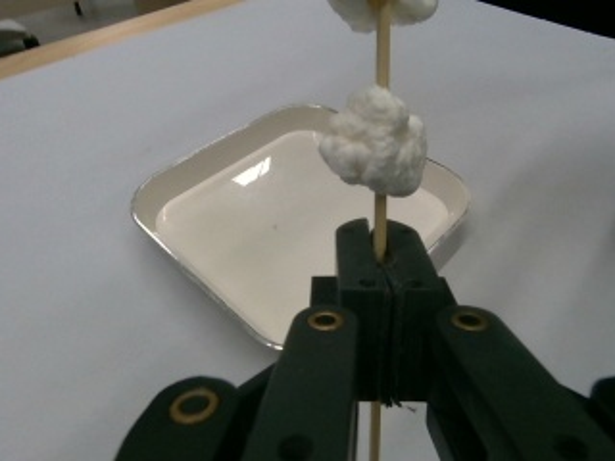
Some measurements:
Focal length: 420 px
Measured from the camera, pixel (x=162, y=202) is 9.9 inches away.
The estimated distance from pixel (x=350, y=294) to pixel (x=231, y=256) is 6.1 inches.
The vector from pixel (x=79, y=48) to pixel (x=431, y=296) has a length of 19.1 inches.
